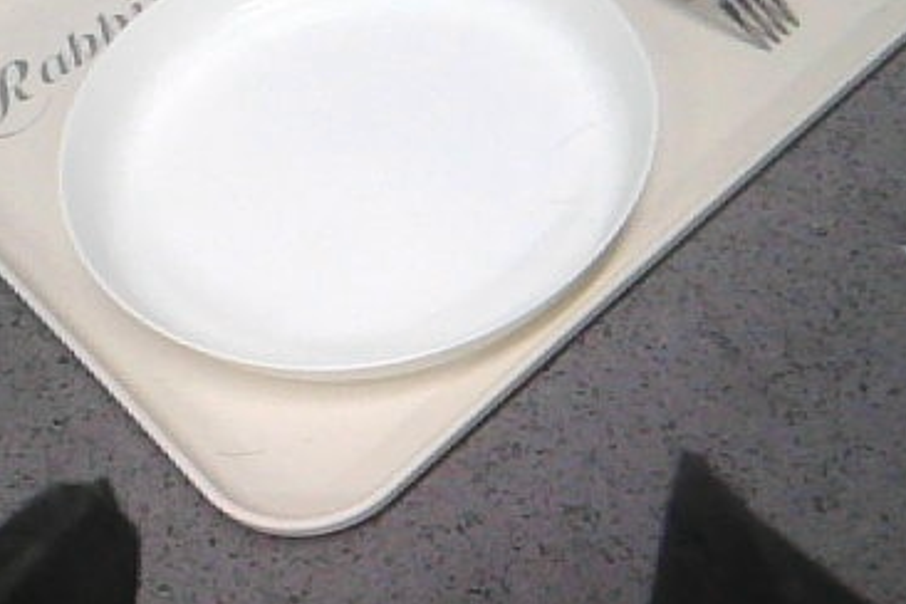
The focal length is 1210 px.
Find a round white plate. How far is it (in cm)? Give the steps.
Pixel: (372, 137)
Edges: (63, 149), (652, 149)
Size in the image = 652 - 63 = 589 px
Actual size ~ 18.0 cm
Depth = focal length * actual size / size in the image = 1210 * 18.0 / 589 = 37.0 cm
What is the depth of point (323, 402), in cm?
33.6
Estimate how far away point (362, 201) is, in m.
0.372
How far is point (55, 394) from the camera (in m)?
0.351
